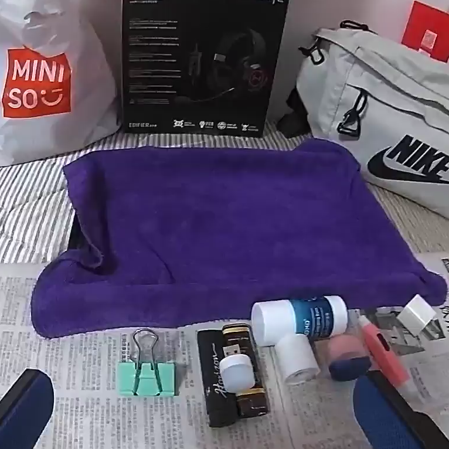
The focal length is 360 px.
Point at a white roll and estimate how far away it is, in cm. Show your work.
Location: (295, 359)
Edge pixels: (276, 365), (314, 352)
Size in the image = sqrt((314 - 276)^2 + (365 - 352)^2) = 40 px
Actual size ≈ 3.0 cm
Depth = focal length * actual size / size in the image = 360 * 3.0 / 40 = 27.0 cm
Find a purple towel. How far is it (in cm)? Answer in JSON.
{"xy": [191, 234], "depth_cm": 36.4}
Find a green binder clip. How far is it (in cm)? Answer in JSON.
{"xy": [145, 377], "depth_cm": 25.3}
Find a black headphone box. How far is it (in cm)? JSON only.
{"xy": [201, 44], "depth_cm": 40.2}
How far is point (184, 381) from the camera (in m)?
0.269
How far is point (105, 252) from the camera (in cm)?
33.6
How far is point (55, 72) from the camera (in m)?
0.336
